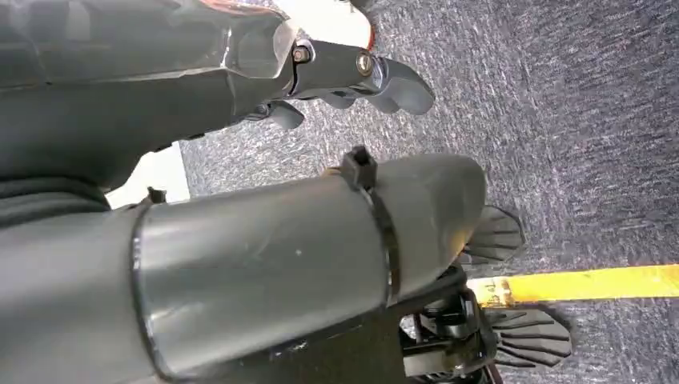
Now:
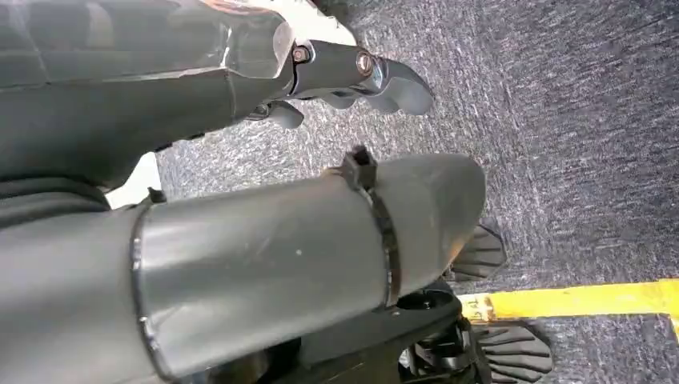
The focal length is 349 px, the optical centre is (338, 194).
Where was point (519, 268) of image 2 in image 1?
[537, 251]
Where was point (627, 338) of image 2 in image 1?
[652, 321]
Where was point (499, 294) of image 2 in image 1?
[517, 277]
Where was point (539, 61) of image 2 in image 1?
[559, 36]
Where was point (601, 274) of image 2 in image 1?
[625, 256]
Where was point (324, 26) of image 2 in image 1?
[338, 11]
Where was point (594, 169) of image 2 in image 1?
[618, 147]
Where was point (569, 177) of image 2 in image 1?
[591, 156]
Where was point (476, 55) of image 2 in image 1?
[493, 33]
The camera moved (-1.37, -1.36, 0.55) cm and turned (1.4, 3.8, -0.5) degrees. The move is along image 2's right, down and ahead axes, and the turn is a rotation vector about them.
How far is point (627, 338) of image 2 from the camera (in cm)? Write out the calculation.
In image 1: (652, 321)
Lens distortion: small
Without the rotation = (652, 321) rotated by (-1.4, -3.8, 0.5) degrees = (614, 326)
Disparity in x = 614 - 627 = -13 px
Pixels from centre = 614 - 338 = 276 px
Depth = (focal length * move right - pixels from centre * move ahead) / disparity = (349 * (-1.37) - 276 * 0.55) / (-13) = (-478.13 - 151.8) / (-13) = -629.93 / (-13) = 48.5 cm
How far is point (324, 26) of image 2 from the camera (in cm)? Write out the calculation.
In image 1: (338, 11)
Lens distortion: small
Without the rotation = (338, 11) rotated by (-1.4, -3.8, 0.5) degrees = (317, 21)
Disparity in x = 317 - 324 = -7 px, too small to triangulate
Depth by eye: about 69.8 cm
